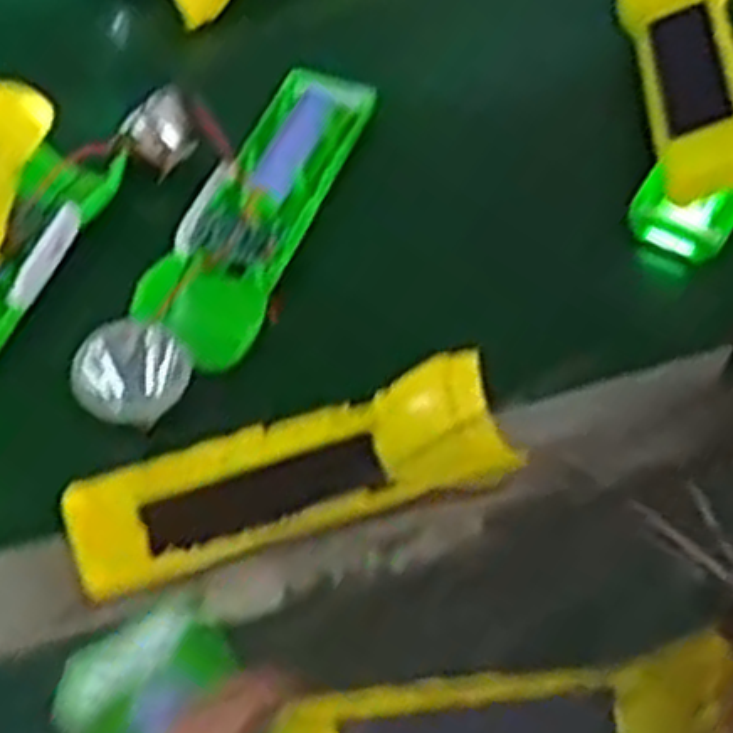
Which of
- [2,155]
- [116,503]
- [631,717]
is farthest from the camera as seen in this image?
[2,155]

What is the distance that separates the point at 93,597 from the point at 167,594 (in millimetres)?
26

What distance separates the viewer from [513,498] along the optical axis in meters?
0.464

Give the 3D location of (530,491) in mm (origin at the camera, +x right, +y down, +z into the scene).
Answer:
(59, 46, 464)

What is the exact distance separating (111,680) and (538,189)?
1.037ft

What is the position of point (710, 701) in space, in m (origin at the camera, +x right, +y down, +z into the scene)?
(0.110, 0.108, 0.406)

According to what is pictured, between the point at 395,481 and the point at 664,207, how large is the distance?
17.7 cm

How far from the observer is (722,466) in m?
0.488

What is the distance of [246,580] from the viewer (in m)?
0.446

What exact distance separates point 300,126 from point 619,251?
15.0cm

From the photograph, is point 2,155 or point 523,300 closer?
point 2,155

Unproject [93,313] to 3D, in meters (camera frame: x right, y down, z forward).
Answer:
(-0.115, -0.022, 0.534)

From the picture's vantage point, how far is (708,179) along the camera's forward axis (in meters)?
0.537

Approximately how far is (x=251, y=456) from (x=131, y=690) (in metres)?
0.138

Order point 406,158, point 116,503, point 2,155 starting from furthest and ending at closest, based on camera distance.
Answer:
point 406,158 > point 2,155 > point 116,503

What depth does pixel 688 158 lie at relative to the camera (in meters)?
0.543

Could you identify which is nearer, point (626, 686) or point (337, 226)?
point (626, 686)

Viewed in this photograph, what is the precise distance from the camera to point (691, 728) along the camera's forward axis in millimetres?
404

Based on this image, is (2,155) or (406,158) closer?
(2,155)

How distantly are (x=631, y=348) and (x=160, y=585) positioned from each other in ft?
0.936

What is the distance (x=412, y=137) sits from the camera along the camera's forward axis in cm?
59.4

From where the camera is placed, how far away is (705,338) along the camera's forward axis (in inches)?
23.32

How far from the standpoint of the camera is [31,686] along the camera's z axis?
0.431 meters
